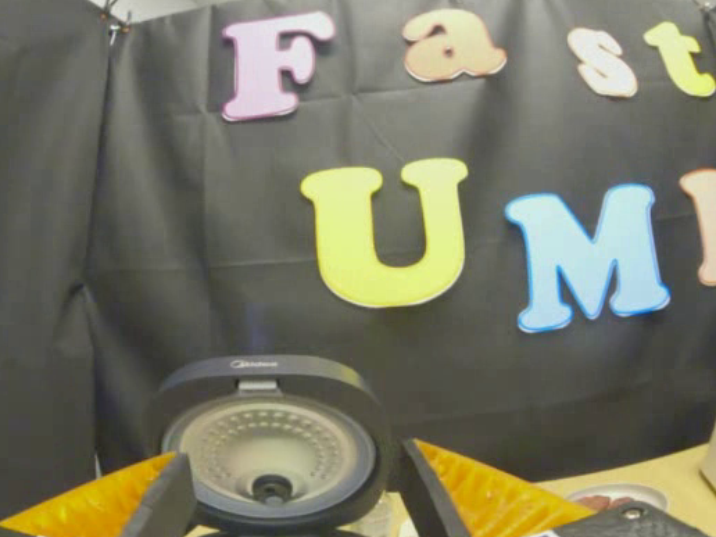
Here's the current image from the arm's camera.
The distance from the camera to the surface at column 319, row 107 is 0.97 m.
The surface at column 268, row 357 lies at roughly 0.38 m from the camera.
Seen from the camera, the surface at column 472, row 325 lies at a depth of 0.87 m.
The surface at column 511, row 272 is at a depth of 0.88 m.
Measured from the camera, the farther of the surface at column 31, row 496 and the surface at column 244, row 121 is the surface at column 244, row 121.
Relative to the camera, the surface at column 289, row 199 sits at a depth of 0.93 m.
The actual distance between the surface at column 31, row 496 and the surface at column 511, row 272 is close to 1.15 m.
